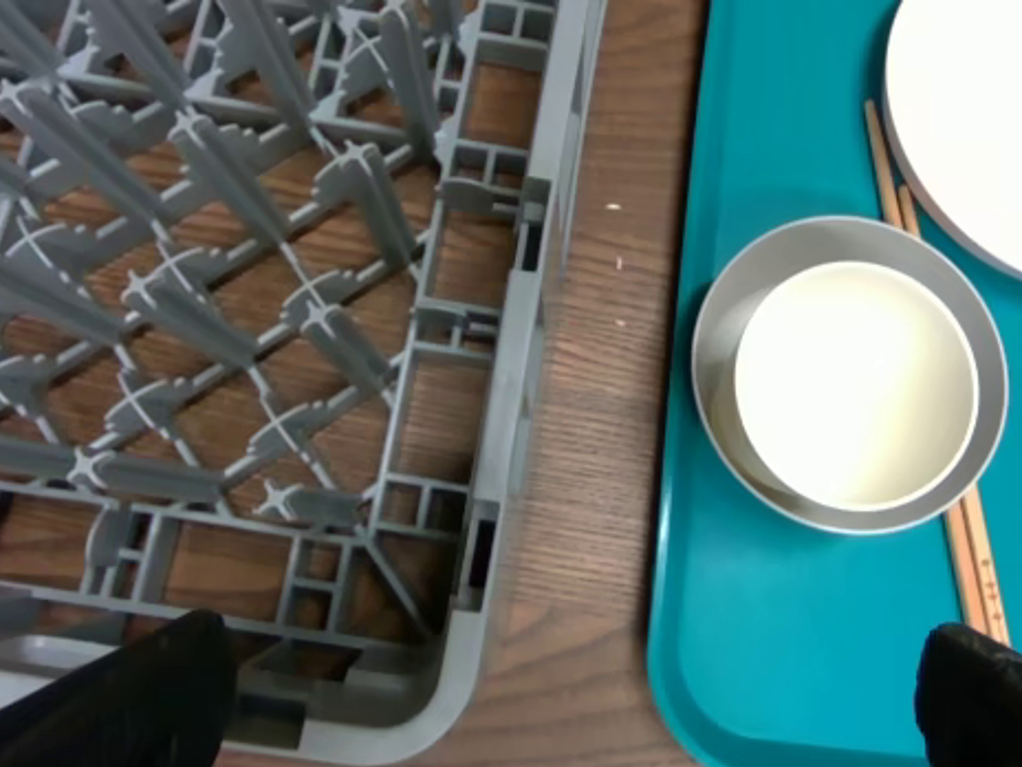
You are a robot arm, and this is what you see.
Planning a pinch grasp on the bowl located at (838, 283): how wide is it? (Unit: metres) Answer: 0.119 metres.
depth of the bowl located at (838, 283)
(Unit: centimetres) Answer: 22.3 centimetres.
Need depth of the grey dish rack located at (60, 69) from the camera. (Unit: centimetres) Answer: 29.1 centimetres.
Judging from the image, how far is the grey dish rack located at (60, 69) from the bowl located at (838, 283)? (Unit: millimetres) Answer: 317 millimetres.
